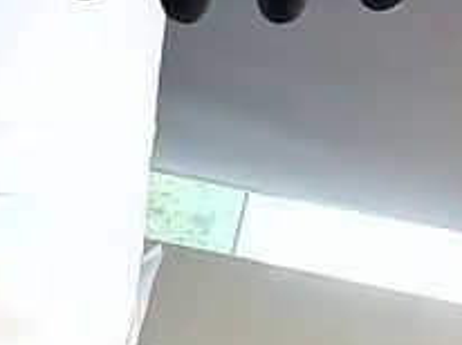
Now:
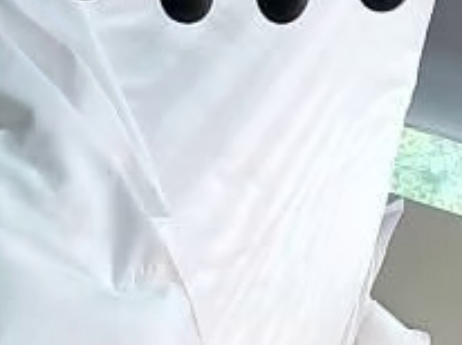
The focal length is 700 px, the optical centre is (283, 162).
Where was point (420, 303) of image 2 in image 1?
out of view
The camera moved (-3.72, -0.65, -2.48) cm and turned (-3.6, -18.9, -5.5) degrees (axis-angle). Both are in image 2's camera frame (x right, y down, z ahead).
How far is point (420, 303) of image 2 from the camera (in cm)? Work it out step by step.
Match in image 1: out of view, so can't triangulate
Depth by eye ~ 169.9 cm
